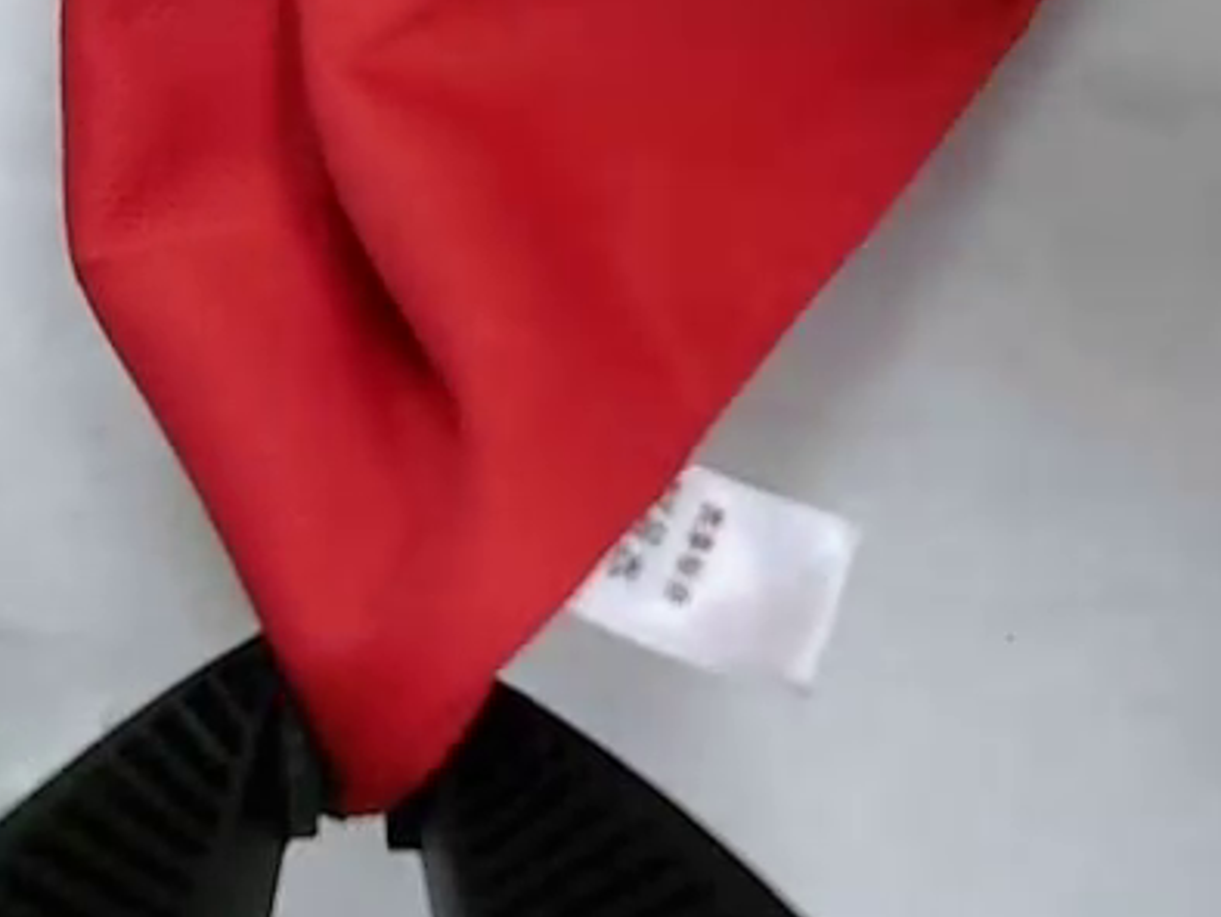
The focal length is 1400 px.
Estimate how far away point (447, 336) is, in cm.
13.2
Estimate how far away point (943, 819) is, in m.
0.15
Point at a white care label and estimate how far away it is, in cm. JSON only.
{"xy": [720, 577], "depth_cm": 14.6}
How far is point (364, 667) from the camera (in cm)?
12.3
